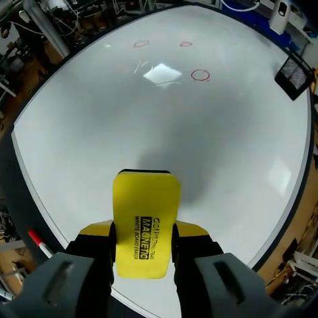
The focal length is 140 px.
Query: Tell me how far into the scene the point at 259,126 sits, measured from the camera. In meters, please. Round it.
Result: 0.18 m
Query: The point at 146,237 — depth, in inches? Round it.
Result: 4 in
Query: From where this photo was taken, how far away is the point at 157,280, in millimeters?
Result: 136 mm
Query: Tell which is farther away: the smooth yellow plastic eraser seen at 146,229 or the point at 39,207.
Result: the point at 39,207
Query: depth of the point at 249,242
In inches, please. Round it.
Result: 6 in
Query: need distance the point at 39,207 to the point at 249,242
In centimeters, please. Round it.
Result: 34 cm
